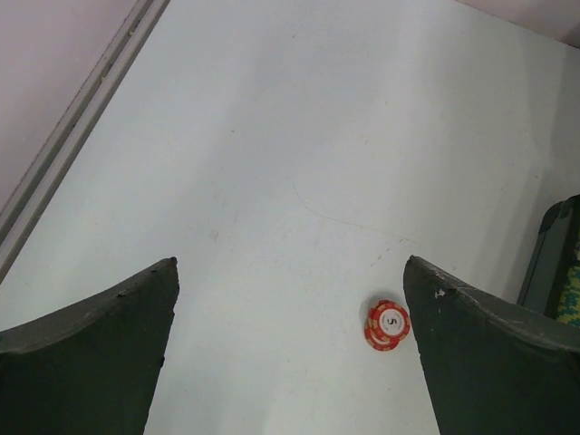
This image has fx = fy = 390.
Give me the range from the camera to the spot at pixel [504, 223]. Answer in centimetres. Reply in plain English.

It's about 46.7 cm away.

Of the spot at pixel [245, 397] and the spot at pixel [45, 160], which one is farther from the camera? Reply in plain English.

The spot at pixel [45, 160] is more distant.

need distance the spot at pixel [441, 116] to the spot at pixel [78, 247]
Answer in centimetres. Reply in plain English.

About 45.4 cm, straight-line.

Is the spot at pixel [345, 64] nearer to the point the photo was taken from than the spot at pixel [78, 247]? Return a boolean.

False

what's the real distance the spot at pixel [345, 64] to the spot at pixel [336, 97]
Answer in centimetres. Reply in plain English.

It comes to 5.4 cm.

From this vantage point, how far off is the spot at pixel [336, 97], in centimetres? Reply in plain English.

It's roughly 48.9 cm from the lens.

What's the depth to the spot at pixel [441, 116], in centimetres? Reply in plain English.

50.3 cm, roughly.

